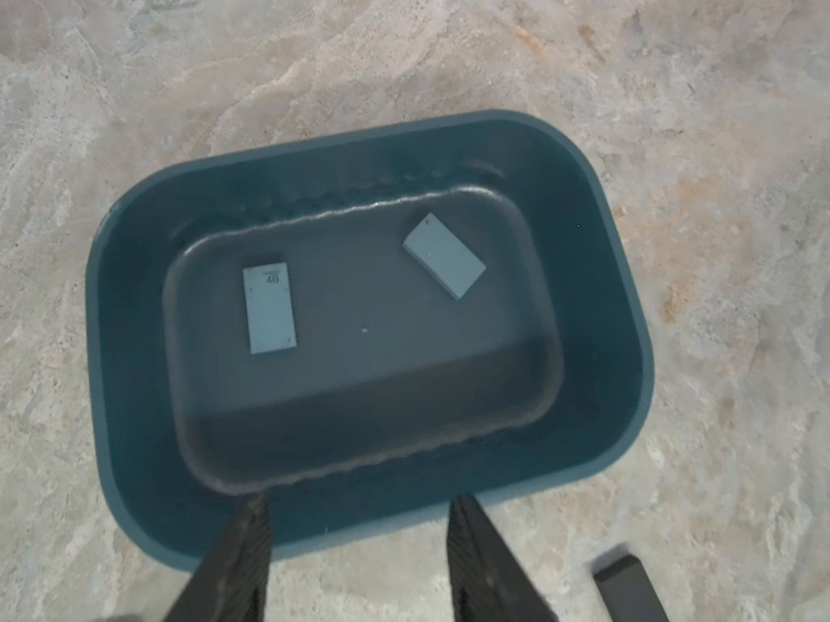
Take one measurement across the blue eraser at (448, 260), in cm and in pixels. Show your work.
Physical span ≈ 4.4 cm
Edge pixels: (415, 227), (472, 284)
Span in pixels = √((472 - 415)² + (284 - 227)²) = 81 px
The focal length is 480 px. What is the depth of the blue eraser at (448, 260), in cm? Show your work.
Distance = focal length × physical span / span in pixels = 480 × 4.4 / 81 = 26.1 cm
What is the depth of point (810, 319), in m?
0.30
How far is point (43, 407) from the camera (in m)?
0.26
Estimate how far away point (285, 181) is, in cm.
25.2
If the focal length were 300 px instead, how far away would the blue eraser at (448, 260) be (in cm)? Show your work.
Distance = focal length × physical span / span in pixels = 300 × 4.4 / 81 = 16.3 cm
